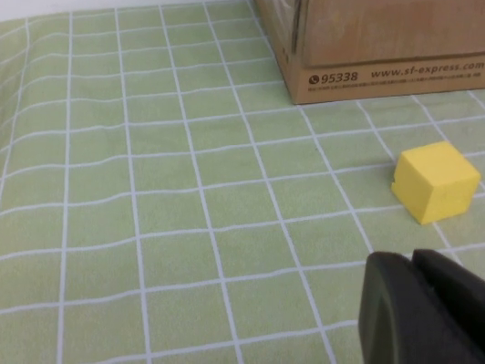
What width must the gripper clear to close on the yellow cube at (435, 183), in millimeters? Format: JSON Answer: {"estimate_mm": 49}
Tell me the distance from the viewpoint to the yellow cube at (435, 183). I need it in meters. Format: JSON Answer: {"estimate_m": 0.344}
